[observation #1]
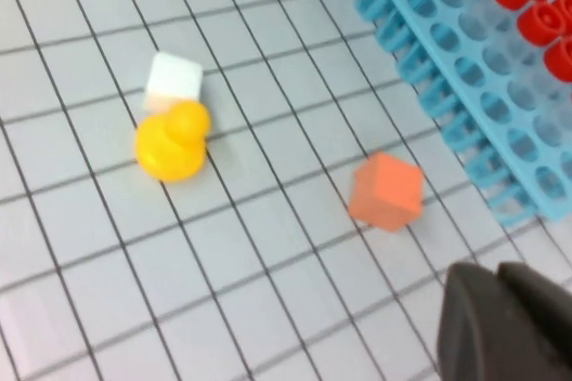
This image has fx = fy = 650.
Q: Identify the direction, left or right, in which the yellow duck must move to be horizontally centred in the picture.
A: right
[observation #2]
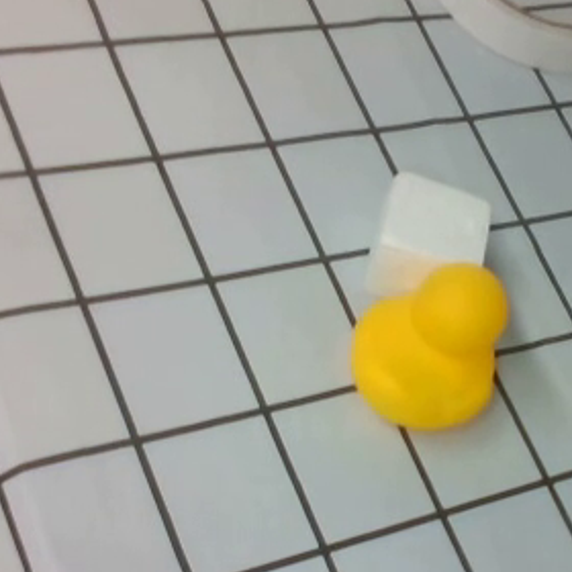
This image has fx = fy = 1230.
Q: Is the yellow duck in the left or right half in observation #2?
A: right
